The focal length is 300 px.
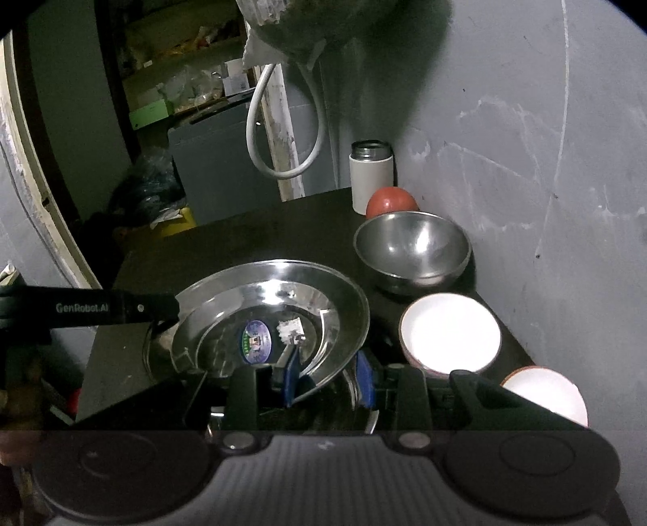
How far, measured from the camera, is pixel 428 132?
0.311m

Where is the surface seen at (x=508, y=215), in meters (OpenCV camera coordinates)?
(0.164, -0.059, 0.232)

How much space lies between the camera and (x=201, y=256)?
0.433 meters

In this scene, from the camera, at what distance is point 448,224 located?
32.1cm

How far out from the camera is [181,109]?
1464 mm

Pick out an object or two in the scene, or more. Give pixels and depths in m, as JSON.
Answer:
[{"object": "white canister", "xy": [371, 178], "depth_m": 0.418}, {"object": "steel bowl", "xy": [413, 247], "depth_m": 0.339}, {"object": "red ball", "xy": [390, 204], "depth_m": 0.368}, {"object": "white hose", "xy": [251, 129], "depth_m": 0.530}, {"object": "grey wall", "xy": [526, 162], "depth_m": 0.190}, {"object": "plate", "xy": [275, 308], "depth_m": 0.219}]

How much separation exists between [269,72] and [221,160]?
22.62 inches

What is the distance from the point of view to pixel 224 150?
3.172ft

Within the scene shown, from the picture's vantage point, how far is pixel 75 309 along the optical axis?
10.7 cm

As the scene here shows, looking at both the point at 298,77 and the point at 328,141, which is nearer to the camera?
the point at 298,77

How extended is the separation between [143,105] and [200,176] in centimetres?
104.2

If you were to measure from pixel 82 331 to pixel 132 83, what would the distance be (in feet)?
4.925

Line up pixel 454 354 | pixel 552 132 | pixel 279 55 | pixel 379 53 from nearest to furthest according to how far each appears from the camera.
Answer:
1. pixel 552 132
2. pixel 454 354
3. pixel 379 53
4. pixel 279 55

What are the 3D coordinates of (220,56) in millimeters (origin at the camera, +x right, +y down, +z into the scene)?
(-649, -1355, 1347)

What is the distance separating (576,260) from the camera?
0.168 metres

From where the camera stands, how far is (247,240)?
0.448m

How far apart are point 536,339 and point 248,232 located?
0.424m

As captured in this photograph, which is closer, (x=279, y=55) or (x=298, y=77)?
(x=279, y=55)
